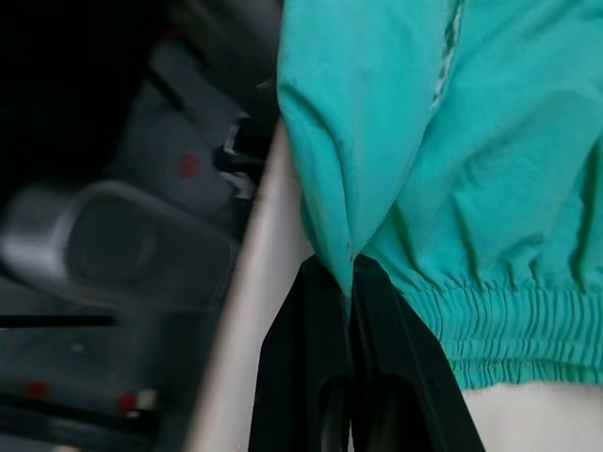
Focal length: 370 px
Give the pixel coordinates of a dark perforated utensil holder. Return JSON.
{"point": null}
